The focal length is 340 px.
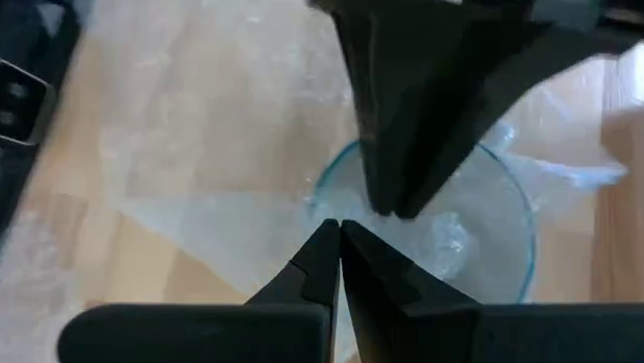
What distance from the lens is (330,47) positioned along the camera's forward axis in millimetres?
213

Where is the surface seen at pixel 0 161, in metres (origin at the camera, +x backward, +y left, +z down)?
(-0.185, 0.180, -0.011)

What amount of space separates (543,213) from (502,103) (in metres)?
0.148

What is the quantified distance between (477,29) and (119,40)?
0.694ft

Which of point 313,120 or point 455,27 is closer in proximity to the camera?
point 455,27

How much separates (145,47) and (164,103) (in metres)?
0.038

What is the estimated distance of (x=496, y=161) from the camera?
0.198 m

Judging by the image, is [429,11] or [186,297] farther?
[186,297]

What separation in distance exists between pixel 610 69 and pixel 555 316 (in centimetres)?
26.6

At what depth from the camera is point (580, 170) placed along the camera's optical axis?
0.201 m

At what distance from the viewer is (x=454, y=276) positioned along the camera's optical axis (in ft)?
0.608

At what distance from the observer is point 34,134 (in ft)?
0.629

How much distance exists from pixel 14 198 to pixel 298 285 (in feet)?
0.671

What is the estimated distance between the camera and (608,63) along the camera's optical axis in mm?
224

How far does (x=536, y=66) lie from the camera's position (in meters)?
0.074

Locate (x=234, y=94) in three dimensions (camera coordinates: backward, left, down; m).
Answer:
(-0.203, 0.053, -0.053)

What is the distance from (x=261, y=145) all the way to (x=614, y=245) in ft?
0.736

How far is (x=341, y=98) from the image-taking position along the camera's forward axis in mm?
210

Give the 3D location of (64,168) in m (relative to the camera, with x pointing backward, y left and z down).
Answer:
(-0.188, 0.146, -0.007)

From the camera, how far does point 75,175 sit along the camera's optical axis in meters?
0.188

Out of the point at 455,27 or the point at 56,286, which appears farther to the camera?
the point at 56,286
